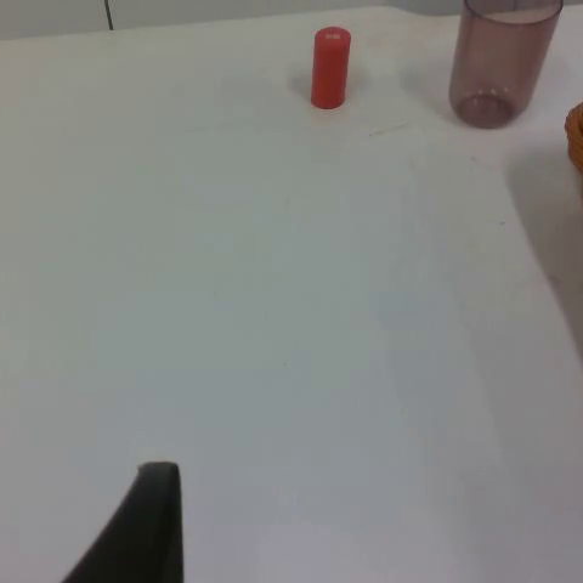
If the robot visits the red cylinder at pixel (x=333, y=41) first and then the translucent purple cup, which way does it travel between them, left or right?

right

Split the photo with one vertical cut so the translucent purple cup and the red cylinder at pixel (x=333, y=41) land in different parts: is the translucent purple cup in the left or right part?

right

